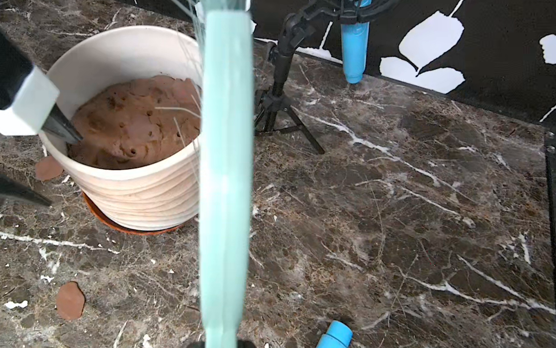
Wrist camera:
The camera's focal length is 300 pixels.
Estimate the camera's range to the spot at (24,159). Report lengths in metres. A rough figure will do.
~0.42 m
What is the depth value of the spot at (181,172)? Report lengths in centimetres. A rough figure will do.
~29 cm
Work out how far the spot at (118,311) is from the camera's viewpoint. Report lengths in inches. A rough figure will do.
~14 in
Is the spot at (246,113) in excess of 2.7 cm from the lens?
yes
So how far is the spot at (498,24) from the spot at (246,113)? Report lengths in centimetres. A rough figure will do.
~61 cm
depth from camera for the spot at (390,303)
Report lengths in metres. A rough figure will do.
~0.42 m
